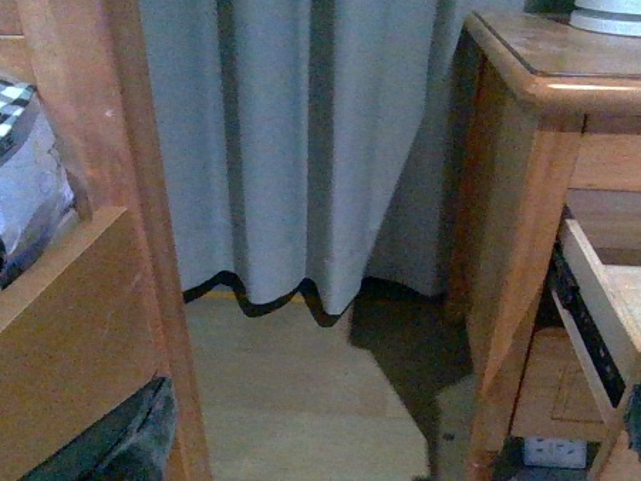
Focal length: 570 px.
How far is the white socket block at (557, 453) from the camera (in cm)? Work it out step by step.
True size: about 7.9 cm
Edges: (523, 451), (585, 455)
Size in pixels = sqrt((585 - 523)^2 + (455 - 451)^2) = 62 px
Depth = focal length * true size / size in pixels = 570 * 7.9 / 62 = 72.6 cm
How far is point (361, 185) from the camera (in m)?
0.848
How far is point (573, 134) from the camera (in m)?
0.464
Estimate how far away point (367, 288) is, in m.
1.069
